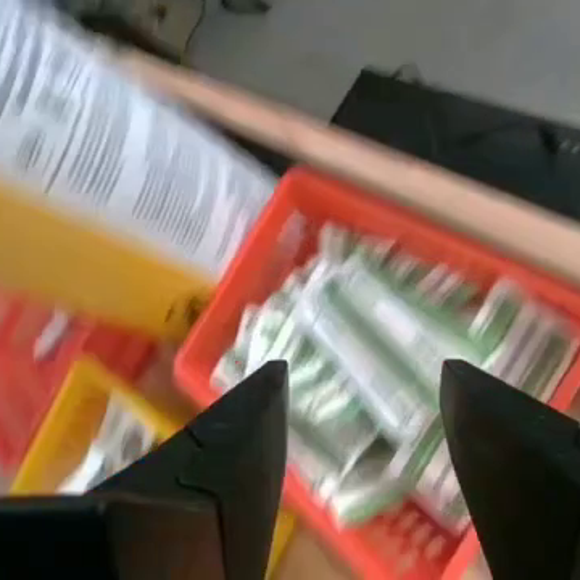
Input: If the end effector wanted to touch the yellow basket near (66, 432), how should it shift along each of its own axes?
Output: 15.4cm to the left / 12.2cm down / 15.0cm forward.
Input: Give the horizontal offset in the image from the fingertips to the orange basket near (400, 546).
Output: 1.7cm to the right.
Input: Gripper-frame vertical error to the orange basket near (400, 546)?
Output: 9.0cm down.
